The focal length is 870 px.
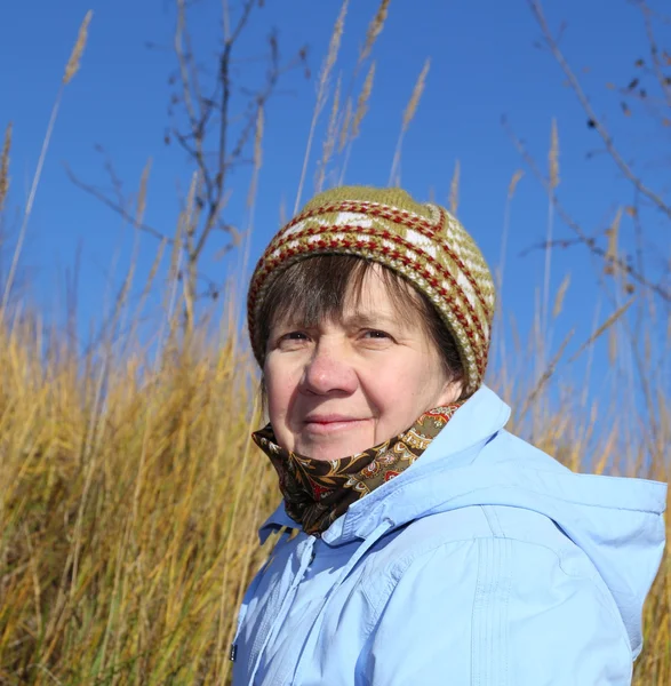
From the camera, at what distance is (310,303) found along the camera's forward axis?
1405 millimetres

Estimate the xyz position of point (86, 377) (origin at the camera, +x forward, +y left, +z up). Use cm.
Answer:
(346, 99, -14)

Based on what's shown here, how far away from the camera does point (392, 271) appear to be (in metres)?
1.38

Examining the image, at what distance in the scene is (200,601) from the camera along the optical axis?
2.09 m

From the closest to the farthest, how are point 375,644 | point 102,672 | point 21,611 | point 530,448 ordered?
point 375,644, point 530,448, point 102,672, point 21,611

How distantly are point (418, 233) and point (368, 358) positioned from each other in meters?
0.22

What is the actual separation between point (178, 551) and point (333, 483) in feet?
3.96

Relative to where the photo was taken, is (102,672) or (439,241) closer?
(439,241)

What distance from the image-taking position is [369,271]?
4.55 feet

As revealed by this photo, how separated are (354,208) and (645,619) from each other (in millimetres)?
1483

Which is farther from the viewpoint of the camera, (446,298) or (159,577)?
(159,577)

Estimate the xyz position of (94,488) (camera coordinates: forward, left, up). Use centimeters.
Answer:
(254, 70, -43)

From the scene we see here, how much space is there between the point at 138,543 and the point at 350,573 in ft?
4.00

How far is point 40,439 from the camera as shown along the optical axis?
3.26 m

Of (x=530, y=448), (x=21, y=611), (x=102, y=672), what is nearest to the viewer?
(x=530, y=448)

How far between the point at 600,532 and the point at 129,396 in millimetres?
2223

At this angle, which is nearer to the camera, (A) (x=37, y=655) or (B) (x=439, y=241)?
(B) (x=439, y=241)

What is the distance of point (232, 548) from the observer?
217 centimetres

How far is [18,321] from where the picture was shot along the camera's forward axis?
4.58 m

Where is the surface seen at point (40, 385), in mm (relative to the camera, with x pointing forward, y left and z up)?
(3768, 1277, -186)

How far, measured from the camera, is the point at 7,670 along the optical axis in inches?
88.0

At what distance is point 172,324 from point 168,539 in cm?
63

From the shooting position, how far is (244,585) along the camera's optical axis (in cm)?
215
